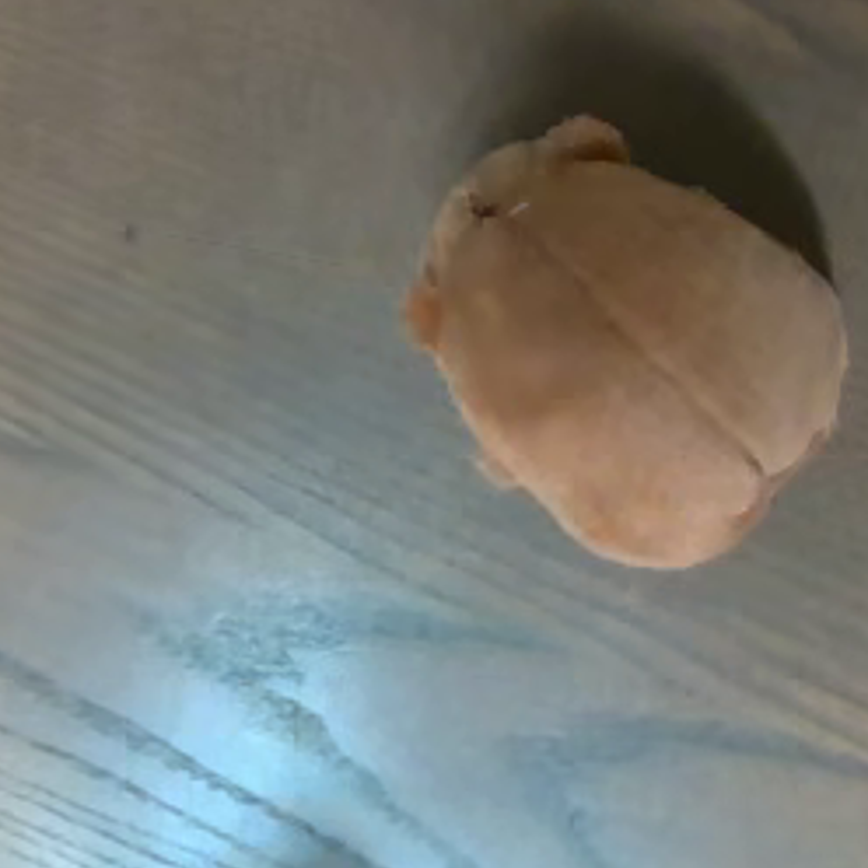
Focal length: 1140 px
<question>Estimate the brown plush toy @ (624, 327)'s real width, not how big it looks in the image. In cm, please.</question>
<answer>Width-wise, the brown plush toy @ (624, 327) comes in at 10.1 cm.</answer>
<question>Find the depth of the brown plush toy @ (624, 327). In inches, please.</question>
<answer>The brown plush toy @ (624, 327) has a depth from the camera of 9.8 in.</answer>
